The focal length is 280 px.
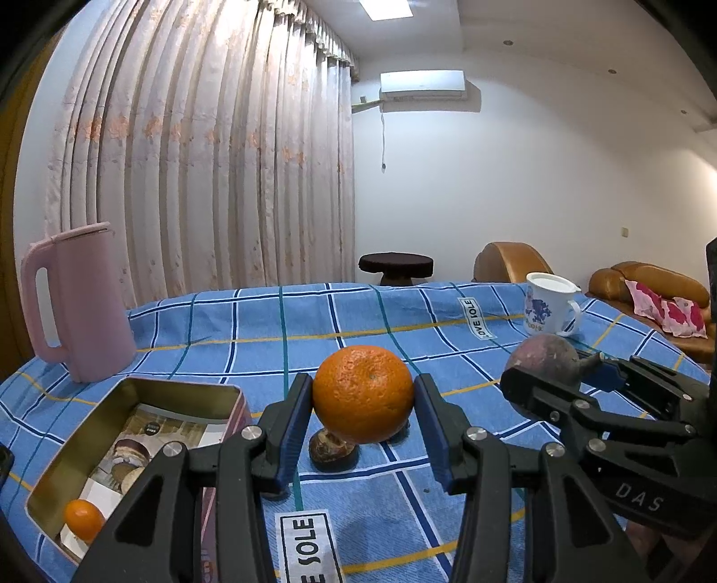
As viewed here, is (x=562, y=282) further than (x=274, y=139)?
No

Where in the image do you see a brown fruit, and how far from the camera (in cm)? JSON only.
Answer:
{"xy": [332, 449], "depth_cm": 18.6}

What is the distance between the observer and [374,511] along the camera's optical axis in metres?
0.150

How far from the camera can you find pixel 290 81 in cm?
133.6

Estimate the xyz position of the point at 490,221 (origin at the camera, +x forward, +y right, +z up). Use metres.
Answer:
(2.287, 1.205, 0.818)

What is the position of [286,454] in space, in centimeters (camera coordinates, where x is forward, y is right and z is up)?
(7.2, -2.2, -4.4)

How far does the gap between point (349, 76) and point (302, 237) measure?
178.2cm

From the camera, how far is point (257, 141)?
1214mm

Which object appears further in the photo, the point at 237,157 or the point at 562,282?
the point at 237,157

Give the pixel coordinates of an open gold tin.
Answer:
(72, 453)

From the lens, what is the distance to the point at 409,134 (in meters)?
2.242

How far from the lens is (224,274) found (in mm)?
1261

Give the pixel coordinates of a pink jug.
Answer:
[76,301]

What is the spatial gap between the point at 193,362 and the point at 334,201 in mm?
2123

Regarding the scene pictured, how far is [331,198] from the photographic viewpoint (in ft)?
7.130

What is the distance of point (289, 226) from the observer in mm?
1712

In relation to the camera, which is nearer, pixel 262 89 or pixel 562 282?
pixel 562 282

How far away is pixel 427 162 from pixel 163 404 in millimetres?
2680

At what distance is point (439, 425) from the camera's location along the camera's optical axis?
83 millimetres

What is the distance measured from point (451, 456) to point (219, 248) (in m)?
1.387
